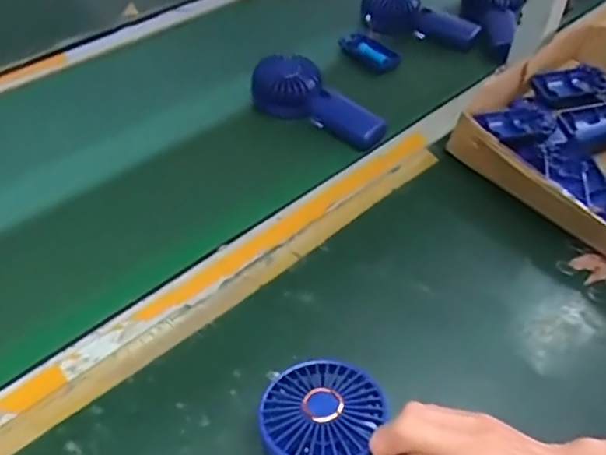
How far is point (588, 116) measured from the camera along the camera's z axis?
66.6cm

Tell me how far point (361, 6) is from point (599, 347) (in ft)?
1.967

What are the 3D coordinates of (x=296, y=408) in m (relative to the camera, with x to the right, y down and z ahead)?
(-0.004, 0.122, 0.364)

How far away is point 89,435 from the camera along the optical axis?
399 mm

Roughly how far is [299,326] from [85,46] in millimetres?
570

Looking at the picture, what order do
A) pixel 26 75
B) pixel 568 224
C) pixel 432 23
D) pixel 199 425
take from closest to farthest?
pixel 199 425 → pixel 568 224 → pixel 26 75 → pixel 432 23

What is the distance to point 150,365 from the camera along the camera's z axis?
434 mm

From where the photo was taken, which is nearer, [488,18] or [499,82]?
[499,82]

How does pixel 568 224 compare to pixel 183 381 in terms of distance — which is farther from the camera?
pixel 568 224

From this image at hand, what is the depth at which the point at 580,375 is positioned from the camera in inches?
18.71

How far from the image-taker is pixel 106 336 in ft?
1.490

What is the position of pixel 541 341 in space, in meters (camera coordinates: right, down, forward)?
(0.215, 0.102, 0.485)

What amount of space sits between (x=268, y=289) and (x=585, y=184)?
0.356m

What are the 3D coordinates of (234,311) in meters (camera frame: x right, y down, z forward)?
(-0.060, 0.073, 0.471)

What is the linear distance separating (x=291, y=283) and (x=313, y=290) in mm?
21

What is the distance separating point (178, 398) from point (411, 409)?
0.621 feet

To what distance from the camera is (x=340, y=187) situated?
0.565 meters

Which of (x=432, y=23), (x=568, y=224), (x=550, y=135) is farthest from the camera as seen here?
(x=432, y=23)

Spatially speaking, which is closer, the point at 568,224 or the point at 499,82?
the point at 568,224

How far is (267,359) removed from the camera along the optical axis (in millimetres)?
445

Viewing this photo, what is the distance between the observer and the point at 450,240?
52.7cm

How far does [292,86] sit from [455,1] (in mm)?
392

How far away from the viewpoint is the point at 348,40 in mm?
817
